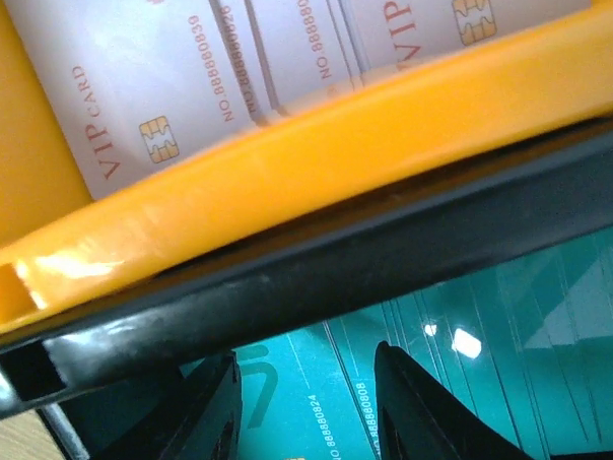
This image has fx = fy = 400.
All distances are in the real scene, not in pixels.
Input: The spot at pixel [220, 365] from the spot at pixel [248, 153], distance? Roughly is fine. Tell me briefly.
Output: Close to 0.05m.
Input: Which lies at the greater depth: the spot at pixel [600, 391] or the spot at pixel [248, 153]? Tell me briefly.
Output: Probably the spot at pixel [600, 391].
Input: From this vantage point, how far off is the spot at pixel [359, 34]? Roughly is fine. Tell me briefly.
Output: The depth is 0.10m.
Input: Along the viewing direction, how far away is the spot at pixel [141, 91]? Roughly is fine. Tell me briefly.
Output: That's 0.11m.
